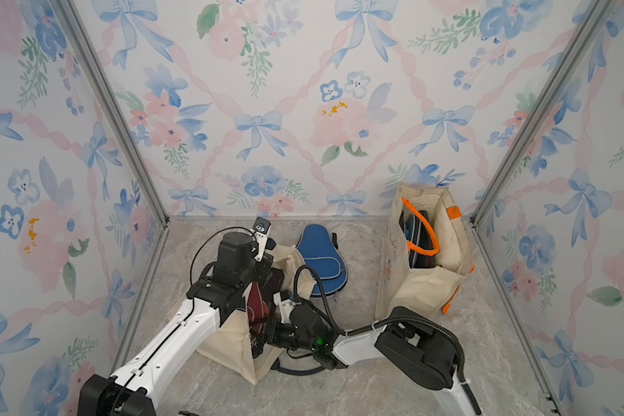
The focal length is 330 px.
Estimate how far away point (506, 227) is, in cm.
110.3
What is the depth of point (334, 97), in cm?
92.8
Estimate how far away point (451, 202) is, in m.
0.941
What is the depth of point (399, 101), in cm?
93.1
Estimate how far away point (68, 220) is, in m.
0.756
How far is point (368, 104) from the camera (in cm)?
94.1
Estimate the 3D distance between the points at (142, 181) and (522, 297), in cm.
127.8
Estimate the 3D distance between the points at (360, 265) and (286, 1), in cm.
74.6
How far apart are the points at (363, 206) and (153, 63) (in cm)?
79.0
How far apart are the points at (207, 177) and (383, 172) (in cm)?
60.1
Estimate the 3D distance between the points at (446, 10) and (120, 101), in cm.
87.0
